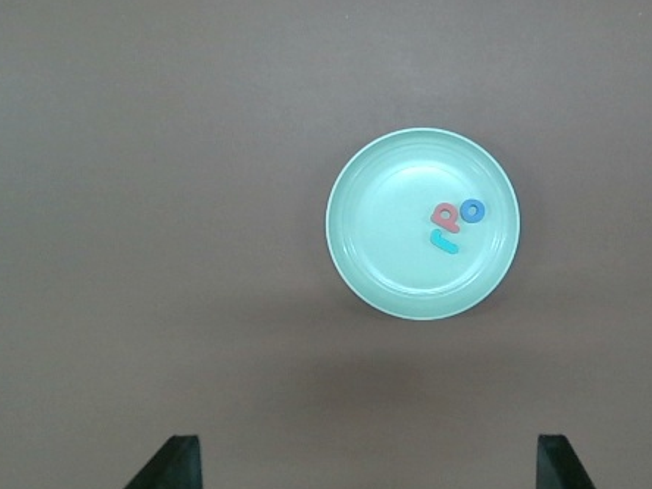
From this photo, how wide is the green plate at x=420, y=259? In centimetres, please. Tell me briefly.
The green plate at x=420, y=259: about 19.7 cm.

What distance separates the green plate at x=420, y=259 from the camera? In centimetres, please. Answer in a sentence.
That's 60.6 cm.

